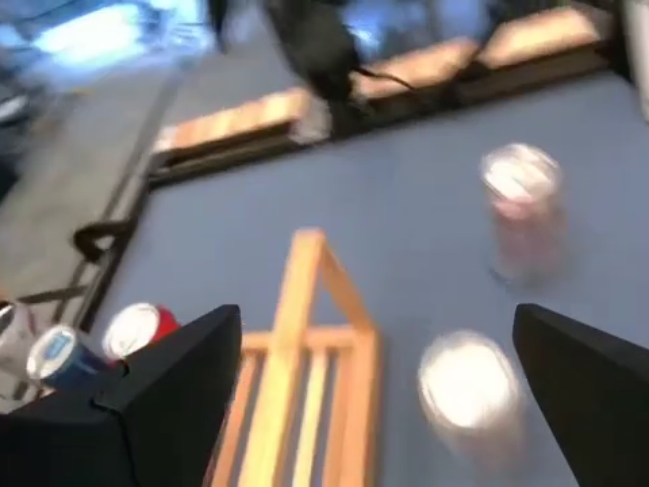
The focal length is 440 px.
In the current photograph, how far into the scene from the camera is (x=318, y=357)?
1.461 feet

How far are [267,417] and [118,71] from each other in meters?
4.003

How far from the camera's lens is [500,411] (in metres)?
0.249

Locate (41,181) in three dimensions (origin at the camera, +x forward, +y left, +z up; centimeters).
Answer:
(273.0, 174.8, 37.9)

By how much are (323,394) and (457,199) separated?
28.0 centimetres

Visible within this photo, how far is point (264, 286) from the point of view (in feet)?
1.840

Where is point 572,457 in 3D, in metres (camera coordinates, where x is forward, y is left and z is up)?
(0.083, -0.048, -0.042)

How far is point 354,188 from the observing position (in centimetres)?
61.8

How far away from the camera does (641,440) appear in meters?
0.066

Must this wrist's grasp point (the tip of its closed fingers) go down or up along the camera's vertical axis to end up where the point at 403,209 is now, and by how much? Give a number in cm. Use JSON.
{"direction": "up", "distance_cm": 6.4}

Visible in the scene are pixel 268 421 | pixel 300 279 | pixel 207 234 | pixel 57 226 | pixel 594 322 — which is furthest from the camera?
pixel 57 226

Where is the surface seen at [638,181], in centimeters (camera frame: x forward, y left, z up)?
(44.5, -32.9, 6.4)

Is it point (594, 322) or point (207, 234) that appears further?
point (207, 234)

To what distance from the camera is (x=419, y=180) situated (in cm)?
57.9

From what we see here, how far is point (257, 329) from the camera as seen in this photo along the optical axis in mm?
518

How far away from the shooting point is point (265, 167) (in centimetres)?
74.3

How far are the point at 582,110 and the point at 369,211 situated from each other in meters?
0.297

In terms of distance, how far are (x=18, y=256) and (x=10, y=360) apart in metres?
2.257

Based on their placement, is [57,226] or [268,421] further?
[57,226]

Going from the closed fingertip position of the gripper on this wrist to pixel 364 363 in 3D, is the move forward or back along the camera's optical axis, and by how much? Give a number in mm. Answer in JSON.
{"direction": "forward", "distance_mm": 295}

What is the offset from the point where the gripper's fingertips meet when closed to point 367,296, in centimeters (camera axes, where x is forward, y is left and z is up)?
(38.0, -3.5, -4.0)

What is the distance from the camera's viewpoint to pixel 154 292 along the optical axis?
63.5 centimetres

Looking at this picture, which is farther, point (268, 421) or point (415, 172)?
point (415, 172)

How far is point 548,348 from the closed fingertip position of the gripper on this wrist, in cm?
3.9

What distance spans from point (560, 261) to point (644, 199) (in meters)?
0.111

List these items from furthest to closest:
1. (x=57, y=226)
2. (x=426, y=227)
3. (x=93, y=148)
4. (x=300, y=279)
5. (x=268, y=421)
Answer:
(x=93, y=148)
(x=57, y=226)
(x=426, y=227)
(x=300, y=279)
(x=268, y=421)

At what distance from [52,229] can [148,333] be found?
2.299 meters
